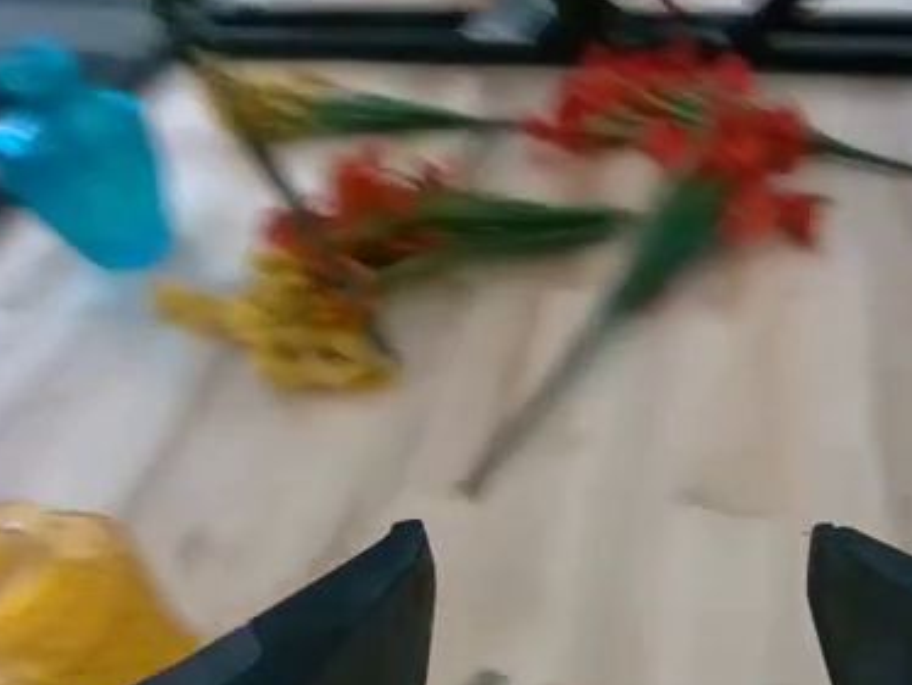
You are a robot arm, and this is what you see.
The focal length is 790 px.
> In tool terms, how much left/right and up/down until the tool tip points at the yellow vase? Answer in a sentence.
To line the gripper up with the yellow vase, it should move 16.8 centimetres left and 8.8 centimetres down.
> How far forward along the gripper's pointing direction does the yellow vase sit relative to the gripper's fingertips? Answer in a sentence.
The approach depth from the fingertips to the yellow vase is about 10.8 centimetres.
